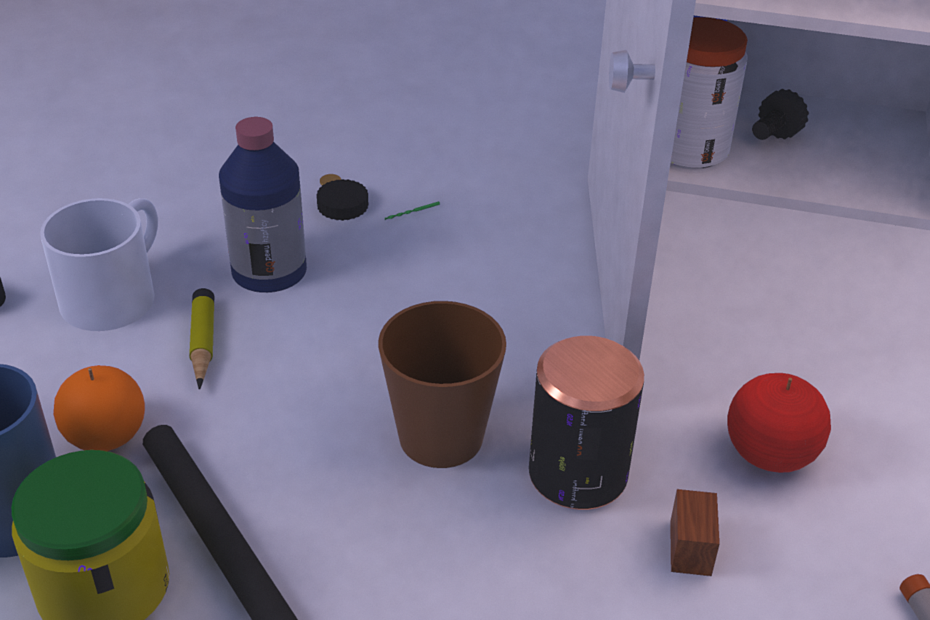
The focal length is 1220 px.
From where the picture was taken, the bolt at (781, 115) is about 1224 mm away.
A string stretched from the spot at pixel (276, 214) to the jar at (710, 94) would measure 424 mm.
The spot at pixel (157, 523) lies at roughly 789 mm from the camera.
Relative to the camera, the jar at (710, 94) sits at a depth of 1141 mm.
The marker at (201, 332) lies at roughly 995 mm from the camera.
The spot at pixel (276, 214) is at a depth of 1014 mm.
